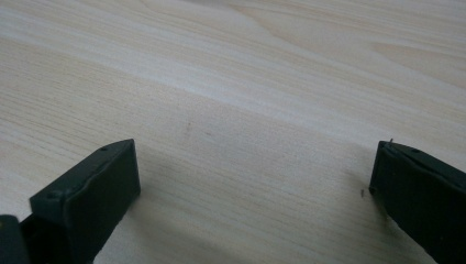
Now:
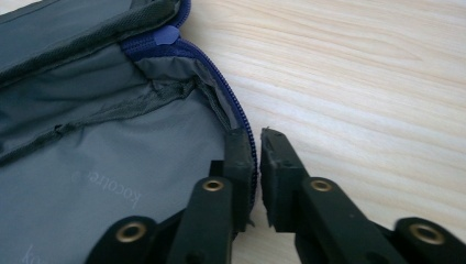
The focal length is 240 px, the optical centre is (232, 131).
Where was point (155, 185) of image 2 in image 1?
out of view
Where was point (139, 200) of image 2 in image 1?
out of view
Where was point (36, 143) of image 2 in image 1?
out of view
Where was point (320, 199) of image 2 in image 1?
on the gripper
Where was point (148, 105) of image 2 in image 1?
out of view
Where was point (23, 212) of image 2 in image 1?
out of view
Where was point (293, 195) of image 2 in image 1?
on the gripper
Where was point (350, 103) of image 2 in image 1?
out of view
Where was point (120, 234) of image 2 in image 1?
on the gripper
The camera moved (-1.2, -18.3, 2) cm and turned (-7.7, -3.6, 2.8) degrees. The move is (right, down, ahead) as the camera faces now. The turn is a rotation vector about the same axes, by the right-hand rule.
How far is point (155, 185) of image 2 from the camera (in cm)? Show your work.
In image 1: out of view, so can't triangulate
Depth by eye ≈ 12.9 cm
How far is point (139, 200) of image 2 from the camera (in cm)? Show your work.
In image 1: out of view, so can't triangulate
Depth by eye ≈ 12.5 cm
